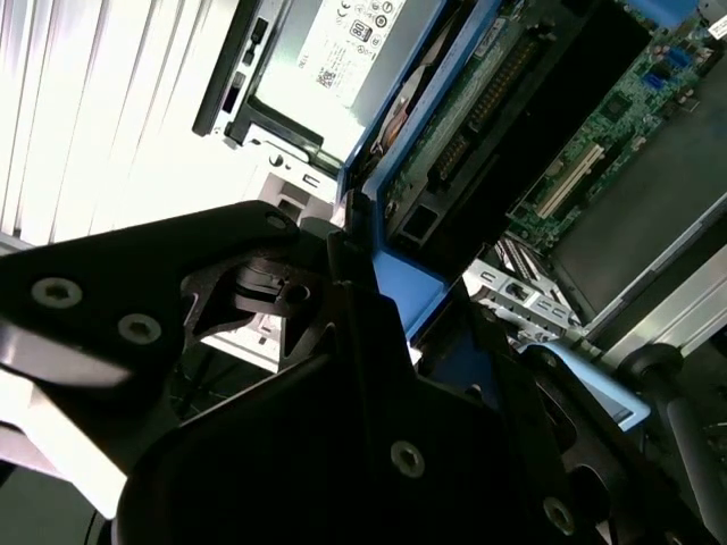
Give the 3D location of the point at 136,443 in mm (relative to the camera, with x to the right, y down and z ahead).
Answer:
(-32, 25, 64)

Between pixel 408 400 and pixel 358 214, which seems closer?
pixel 408 400

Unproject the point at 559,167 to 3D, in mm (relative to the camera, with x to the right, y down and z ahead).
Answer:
(196, -102, 444)

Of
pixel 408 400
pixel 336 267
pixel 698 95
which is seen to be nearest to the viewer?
pixel 408 400

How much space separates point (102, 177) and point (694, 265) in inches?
22.19

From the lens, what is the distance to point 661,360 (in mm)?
580

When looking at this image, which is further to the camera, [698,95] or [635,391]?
[635,391]

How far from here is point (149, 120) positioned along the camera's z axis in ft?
1.506

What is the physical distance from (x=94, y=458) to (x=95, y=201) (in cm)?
52.9

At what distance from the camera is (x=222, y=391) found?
5.861 ft

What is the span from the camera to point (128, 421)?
0.066m

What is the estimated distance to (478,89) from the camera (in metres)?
0.119

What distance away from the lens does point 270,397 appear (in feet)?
0.241

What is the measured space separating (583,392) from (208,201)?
18.22 inches

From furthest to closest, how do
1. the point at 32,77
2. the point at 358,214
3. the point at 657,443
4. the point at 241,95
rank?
1. the point at 657,443
2. the point at 32,77
3. the point at 241,95
4. the point at 358,214

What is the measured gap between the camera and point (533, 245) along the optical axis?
490mm

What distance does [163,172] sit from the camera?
486 mm

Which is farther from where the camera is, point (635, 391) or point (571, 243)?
point (635, 391)

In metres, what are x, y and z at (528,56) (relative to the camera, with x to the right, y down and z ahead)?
(0.042, -0.053, 0.111)

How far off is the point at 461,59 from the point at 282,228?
78 mm

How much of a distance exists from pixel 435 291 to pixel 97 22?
455mm

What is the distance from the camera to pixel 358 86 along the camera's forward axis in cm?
28.6

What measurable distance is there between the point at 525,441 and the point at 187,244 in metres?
0.075
